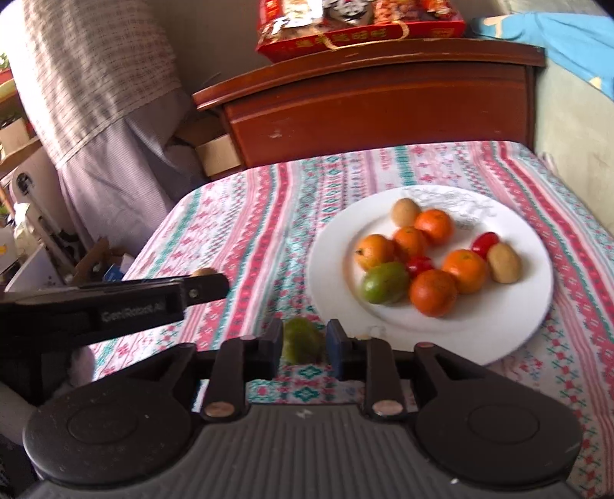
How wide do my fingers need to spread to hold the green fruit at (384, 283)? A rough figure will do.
35 millimetres
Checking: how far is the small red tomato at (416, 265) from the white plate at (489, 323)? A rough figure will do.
68 millimetres
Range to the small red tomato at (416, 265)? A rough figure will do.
195 millimetres
